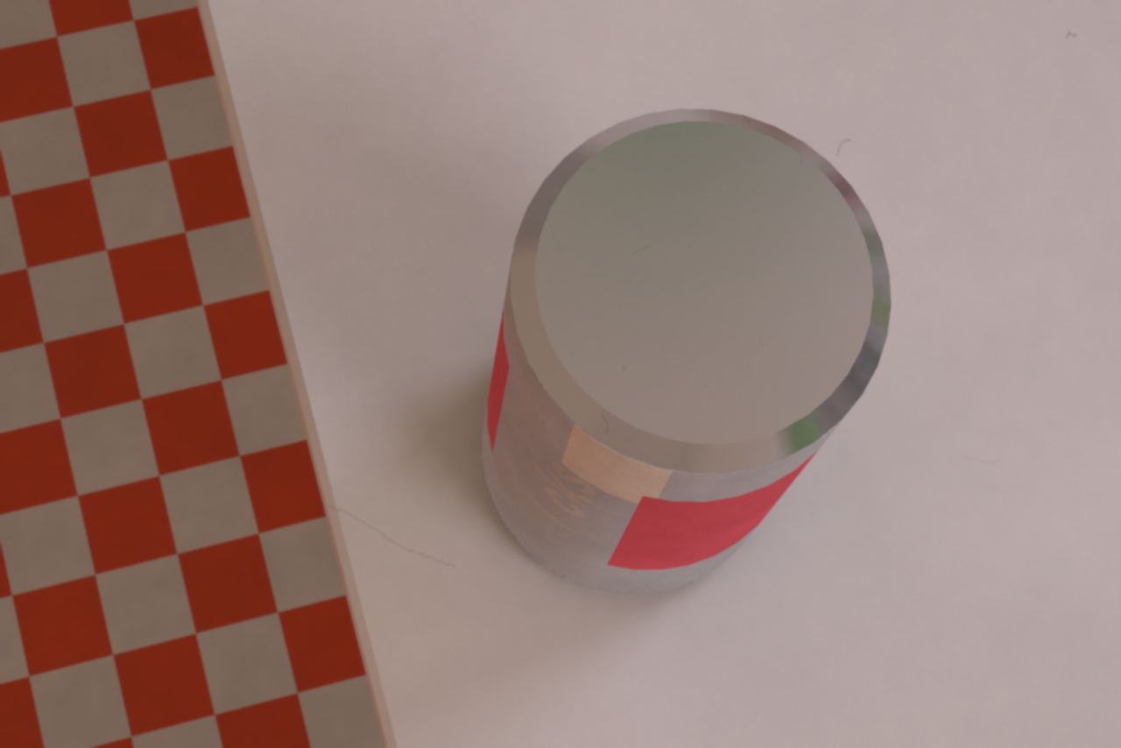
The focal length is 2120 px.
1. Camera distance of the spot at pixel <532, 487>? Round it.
16 inches from the camera.
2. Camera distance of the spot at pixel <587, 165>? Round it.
14 inches from the camera.
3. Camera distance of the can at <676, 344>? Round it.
14 inches from the camera.
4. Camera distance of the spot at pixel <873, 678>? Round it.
18 inches from the camera.
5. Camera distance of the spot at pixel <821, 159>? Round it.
15 inches from the camera.
